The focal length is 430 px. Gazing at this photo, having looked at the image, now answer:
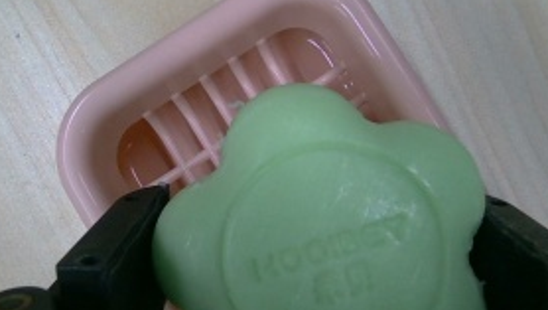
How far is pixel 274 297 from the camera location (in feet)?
0.194

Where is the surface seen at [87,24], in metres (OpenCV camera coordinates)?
(-0.058, -0.041, 0.135)

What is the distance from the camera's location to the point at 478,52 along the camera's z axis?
5.21 inches

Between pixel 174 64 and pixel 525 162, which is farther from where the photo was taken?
pixel 525 162

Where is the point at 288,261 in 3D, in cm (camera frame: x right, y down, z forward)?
(0.2, 1.5, 5.9)

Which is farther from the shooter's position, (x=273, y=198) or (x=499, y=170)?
(x=499, y=170)

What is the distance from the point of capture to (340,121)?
63mm

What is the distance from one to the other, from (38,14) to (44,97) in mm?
26

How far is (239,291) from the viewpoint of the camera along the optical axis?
60mm

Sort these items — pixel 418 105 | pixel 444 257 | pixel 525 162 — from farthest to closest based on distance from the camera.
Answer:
pixel 525 162
pixel 418 105
pixel 444 257

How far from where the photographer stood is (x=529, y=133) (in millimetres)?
131

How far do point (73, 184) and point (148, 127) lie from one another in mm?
28

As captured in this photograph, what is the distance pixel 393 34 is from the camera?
0.437 feet

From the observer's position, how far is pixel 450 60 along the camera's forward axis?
133mm

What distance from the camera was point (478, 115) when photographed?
0.433ft

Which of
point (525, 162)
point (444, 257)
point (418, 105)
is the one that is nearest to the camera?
point (444, 257)

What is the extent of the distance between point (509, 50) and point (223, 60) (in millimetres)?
88

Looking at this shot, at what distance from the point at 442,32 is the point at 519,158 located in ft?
0.147

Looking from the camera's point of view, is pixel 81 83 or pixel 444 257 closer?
pixel 444 257

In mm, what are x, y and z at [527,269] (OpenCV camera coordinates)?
(40, 18, 67)

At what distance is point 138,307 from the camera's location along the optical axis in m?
0.071

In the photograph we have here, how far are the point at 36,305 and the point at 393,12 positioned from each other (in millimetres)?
121
